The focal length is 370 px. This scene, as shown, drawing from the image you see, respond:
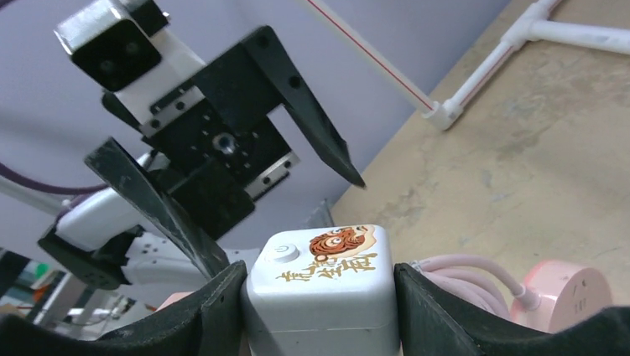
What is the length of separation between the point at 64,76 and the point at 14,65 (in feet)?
0.243

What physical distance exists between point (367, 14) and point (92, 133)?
0.560m

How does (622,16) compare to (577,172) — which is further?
(622,16)

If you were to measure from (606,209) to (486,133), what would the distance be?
215 millimetres

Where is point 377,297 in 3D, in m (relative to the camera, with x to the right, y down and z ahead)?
(0.018, 0.035, 0.103)

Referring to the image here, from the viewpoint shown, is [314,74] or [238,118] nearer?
[238,118]

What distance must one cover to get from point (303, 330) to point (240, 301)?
1.19 inches

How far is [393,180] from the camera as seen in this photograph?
65.8 centimetres

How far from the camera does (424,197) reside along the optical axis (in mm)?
562

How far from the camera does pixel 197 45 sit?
26.06 inches

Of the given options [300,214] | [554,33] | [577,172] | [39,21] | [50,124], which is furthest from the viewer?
[300,214]

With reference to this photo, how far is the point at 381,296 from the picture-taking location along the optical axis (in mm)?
103

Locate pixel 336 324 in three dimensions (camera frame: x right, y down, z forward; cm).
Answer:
(0.7, 4.5, 11.0)

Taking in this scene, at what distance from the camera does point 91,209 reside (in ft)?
1.435

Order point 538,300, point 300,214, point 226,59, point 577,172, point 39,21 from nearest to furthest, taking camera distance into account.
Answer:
point 538,300 < point 226,59 < point 577,172 < point 39,21 < point 300,214

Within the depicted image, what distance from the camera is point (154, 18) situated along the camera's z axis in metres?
0.227

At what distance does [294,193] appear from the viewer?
2.690 ft

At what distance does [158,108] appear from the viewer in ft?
0.813

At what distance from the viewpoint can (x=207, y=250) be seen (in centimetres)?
21.6

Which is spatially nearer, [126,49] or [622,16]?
[126,49]

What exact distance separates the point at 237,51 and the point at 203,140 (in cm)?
6.6

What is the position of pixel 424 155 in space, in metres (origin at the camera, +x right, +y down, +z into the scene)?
(0.189, -0.039, 0.621)

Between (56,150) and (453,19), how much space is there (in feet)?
2.606
